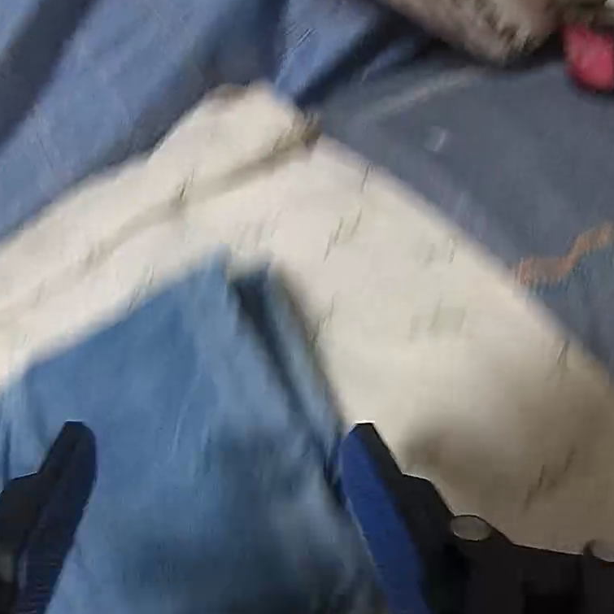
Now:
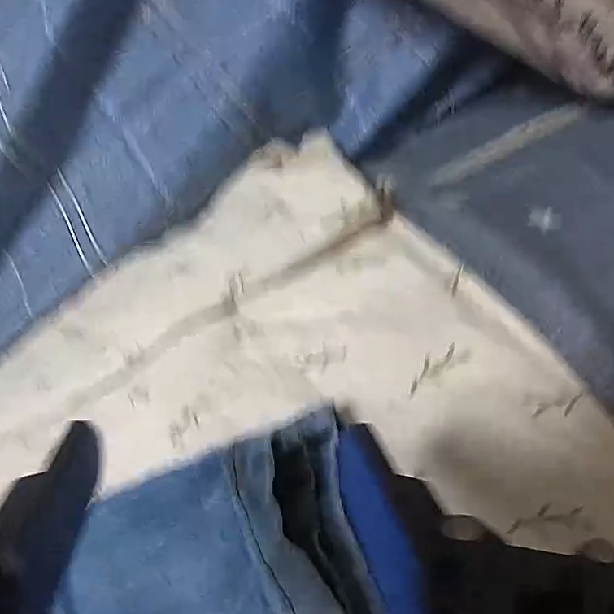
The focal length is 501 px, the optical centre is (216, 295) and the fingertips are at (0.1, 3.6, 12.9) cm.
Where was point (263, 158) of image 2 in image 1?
[213, 98]
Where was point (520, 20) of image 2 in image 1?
out of view
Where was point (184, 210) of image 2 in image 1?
[141, 142]
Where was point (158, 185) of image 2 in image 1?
[121, 118]
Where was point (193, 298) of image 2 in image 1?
[147, 200]
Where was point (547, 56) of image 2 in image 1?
[449, 25]
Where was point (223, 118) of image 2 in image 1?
[180, 64]
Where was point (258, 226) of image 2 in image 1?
[205, 147]
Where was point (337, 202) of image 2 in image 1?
[274, 128]
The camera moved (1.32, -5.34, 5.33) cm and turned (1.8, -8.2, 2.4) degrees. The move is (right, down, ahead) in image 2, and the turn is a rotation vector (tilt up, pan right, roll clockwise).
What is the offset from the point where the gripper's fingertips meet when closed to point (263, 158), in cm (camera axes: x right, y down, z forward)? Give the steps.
Match in image 1: (213, 98)
Lens distortion: too large to triangulate
Depth ≈ 32.8 cm
Right of the camera ≈ 3.2 cm
Down from the camera ≈ -9.3 cm
From the fingertips = (right, down, depth) - fingertips = (3.2, -9.3, 32.8) - (0.1, 3.6, 12.9) = (3.1, -12.9, 19.9) cm
Is that point where the fingertips would close? no
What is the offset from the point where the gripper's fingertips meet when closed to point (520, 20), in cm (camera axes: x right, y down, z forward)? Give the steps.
Match in image 1: out of view, so can't triangulate
Depth ≈ 18.7 cm
Right of the camera ≈ 15.2 cm
Down from the camera ≈ -13.7 cm
From the fingertips = (right, down, depth) - fingertips = (15.2, -13.7, 18.7) - (0.1, 3.6, 12.9) = (15.1, -17.3, 5.8) cm
Is that point where the fingertips would close? no
